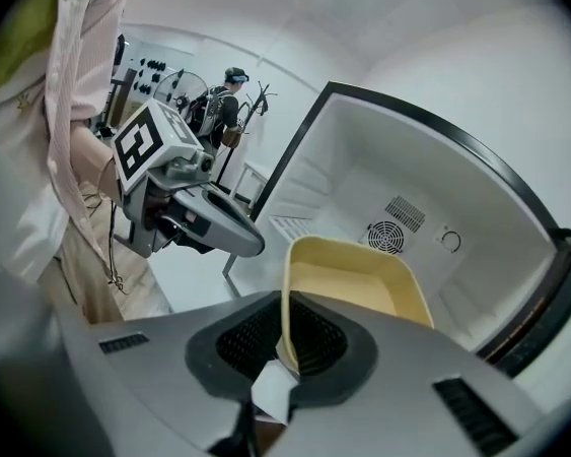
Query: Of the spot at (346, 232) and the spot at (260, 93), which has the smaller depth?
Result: The spot at (346, 232).
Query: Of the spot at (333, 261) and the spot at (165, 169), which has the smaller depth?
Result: The spot at (165, 169).
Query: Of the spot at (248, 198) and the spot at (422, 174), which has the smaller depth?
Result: The spot at (422, 174).
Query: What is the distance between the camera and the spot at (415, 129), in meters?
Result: 0.125 metres.
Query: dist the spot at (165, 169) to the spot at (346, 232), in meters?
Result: 0.392 metres.
